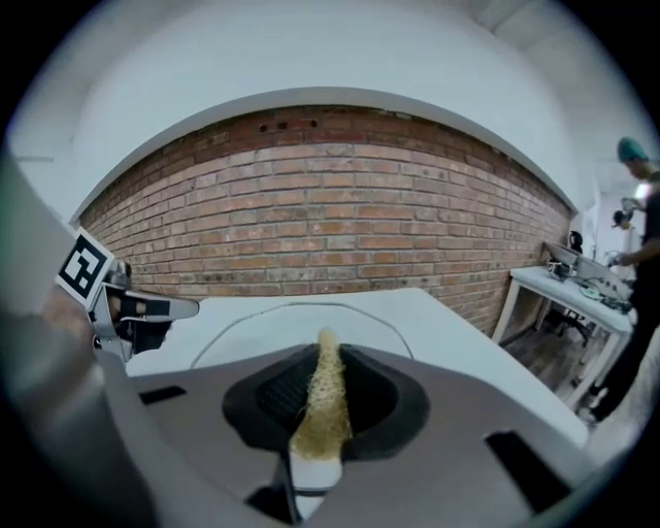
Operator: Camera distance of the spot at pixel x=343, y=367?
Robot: 0.096m
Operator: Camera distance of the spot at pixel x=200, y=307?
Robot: 0.420m
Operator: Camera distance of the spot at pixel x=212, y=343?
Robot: 0.291m
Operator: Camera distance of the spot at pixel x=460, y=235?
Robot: 0.606m
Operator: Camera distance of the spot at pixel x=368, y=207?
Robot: 0.560m
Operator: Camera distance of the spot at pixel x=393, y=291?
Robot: 0.522m
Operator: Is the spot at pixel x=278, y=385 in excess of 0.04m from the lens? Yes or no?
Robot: yes
